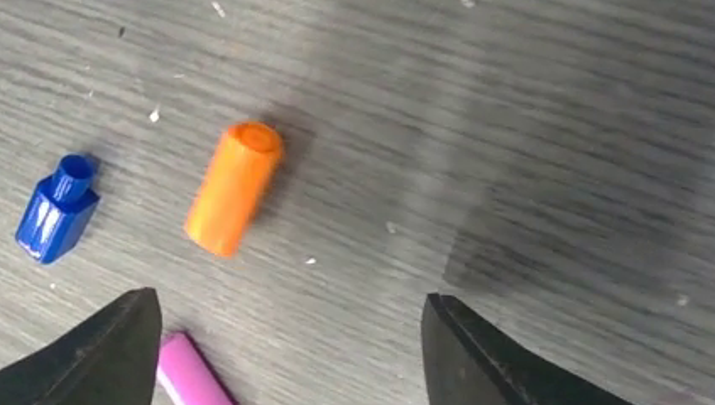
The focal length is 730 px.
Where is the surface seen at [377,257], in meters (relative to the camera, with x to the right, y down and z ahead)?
(0.004, 0.012, 0.159)

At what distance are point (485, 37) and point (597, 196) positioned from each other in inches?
1.36

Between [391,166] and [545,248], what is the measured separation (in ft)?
0.111

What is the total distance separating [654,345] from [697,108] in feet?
0.155

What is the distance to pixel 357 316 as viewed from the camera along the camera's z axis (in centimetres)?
16.9

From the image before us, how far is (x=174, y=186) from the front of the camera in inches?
6.85

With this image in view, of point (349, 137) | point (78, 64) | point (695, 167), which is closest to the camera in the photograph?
point (695, 167)

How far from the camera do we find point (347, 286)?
166 mm

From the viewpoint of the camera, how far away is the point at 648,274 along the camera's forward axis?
13.7 cm

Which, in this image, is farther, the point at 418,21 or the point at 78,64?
the point at 78,64

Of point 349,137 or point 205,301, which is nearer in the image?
point 349,137

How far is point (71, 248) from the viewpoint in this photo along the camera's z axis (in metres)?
0.200

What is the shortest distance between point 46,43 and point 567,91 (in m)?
0.120

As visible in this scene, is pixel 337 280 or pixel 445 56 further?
pixel 337 280

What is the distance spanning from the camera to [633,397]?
149mm

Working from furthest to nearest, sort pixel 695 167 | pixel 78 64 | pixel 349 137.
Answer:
pixel 78 64 > pixel 349 137 > pixel 695 167

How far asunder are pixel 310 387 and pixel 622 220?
0.090 m

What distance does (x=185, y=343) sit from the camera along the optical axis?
0.637 feet

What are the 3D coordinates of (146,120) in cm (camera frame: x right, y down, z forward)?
(-5.0, -1.9, 16.9)

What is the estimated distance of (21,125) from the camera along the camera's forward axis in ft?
0.615

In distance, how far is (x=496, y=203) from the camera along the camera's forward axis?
14.3cm

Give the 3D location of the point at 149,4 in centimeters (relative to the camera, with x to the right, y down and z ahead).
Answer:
(-4.5, -4.2, 15.4)
